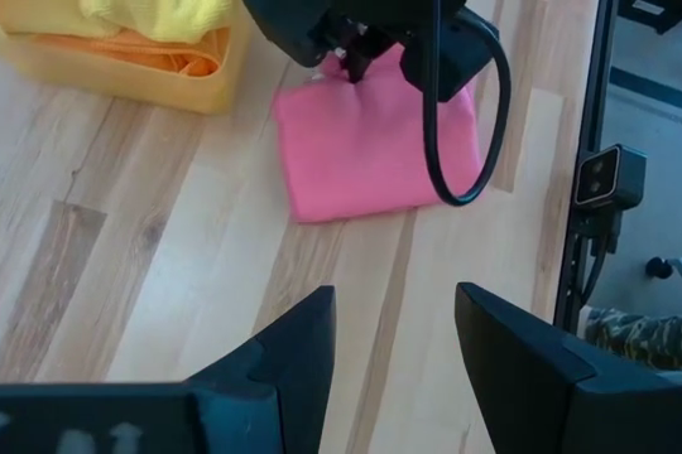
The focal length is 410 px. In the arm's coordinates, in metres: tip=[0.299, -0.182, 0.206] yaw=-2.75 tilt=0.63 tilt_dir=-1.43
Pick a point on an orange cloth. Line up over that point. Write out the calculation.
Orange cloth: pixel (193, 61)
Where the gripper would land: (320, 325)
Offset right in the picture ≈ -0.099 m
Offset up in the picture ≈ 0.178 m
Picture right, in the arm's axes = (cos(yaw), sin(yaw)) = (cos(-2.75), sin(-2.75)) = (-0.924, -0.382)
Picture up, in the arm's axes = (-sin(yaw), cos(yaw)) = (0.382, -0.924)
Move = offset right × picture right + offset up × picture up = -0.099 × (-0.924, -0.382) + 0.178 × (0.382, -0.924) = (0.159, -0.127) m
Goal = tip + move = (0.299, -0.182) + (0.159, -0.127) = (0.458, -0.309) m
Length of the move = √(0.159² + (-0.127)²) = 0.203 m
Lined up before moving (within 0.02 m)? 0.203 ≥ 0.02, so no
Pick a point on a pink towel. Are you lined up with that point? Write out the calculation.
Pink towel: pixel (350, 125)
Where the gripper would land: (320, 325)
Offset right in the picture ≈ 0.019 m
Offset up in the picture ≈ 0.162 m
Picture right, in the arm's axes = (cos(yaw), sin(yaw)) = (cos(-2.75), sin(-2.75)) = (-0.924, -0.382)
Picture up, in the arm's axes = (-sin(yaw), cos(yaw)) = (0.382, -0.924)
Move = offset right × picture right + offset up × picture up = 0.019 × (-0.924, -0.382) + 0.162 × (0.382, -0.924) = (0.044, -0.157) m
Goal = tip + move = (0.299, -0.182) + (0.044, -0.157) = (0.343, -0.339) m
Length of the move = √(0.044² + (-0.157)²) = 0.163 m
Lined up (within 0.02 m)? 0.163 ≥ 0.02, so no
